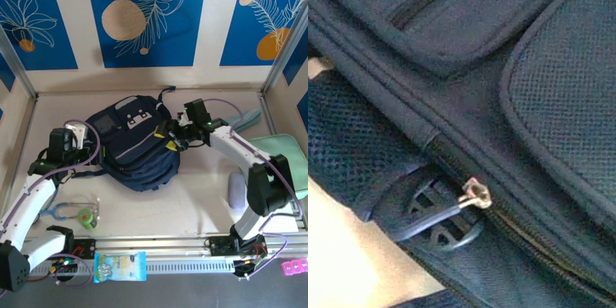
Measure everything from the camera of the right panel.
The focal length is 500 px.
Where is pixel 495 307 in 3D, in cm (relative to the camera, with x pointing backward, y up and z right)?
(-21.8, -6.4, 1.4)

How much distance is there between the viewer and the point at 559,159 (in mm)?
199

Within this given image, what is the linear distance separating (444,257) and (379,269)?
6.0 centimetres

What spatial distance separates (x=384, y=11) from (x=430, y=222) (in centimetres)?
9.8

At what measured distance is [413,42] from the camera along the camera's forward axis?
0.723ft

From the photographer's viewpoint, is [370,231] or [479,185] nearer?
[479,185]

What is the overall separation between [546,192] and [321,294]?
12.6 centimetres

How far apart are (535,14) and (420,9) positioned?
5.3 centimetres

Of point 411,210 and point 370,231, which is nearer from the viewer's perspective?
point 411,210

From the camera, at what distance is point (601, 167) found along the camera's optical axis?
0.199 m

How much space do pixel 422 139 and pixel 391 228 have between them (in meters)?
0.040

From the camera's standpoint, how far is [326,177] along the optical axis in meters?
0.212

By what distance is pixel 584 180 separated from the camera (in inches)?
7.77

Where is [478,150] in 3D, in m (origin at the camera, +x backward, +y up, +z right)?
(-0.214, 0.002, 0.006)

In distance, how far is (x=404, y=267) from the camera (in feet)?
0.861

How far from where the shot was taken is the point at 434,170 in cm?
22.2

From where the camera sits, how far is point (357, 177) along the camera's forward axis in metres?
0.212

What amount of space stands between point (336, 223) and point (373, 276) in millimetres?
33

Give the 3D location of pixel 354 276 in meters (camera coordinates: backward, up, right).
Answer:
(-0.258, -0.062, -0.055)

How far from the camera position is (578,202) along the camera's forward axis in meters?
0.198
